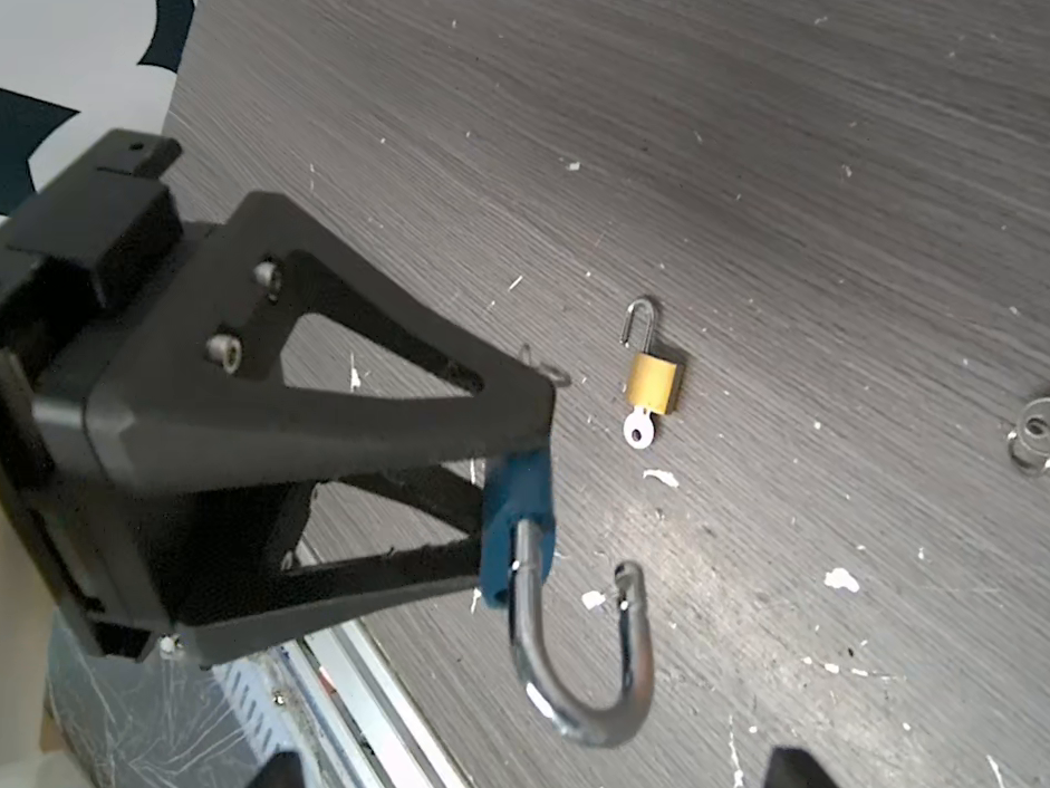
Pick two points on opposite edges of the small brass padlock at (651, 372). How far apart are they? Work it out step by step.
Actual size ~ 5.6 cm
Edges: (650, 298), (652, 442)
Size in pixels = sqrt((652 - 650)**2 + (442 - 298)**2) = 144 px
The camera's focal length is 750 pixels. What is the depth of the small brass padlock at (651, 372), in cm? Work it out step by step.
Depth = focal length * actual size / size in pixels = 750 * 5.6 / 144 = 29.2 cm
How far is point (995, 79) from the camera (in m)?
0.235
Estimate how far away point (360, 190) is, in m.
0.437
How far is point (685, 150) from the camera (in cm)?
30.3
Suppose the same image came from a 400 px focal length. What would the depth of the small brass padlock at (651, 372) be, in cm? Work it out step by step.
Depth = focal length * actual size / size in pixels = 400 * 5.6 / 144 = 15.6 cm
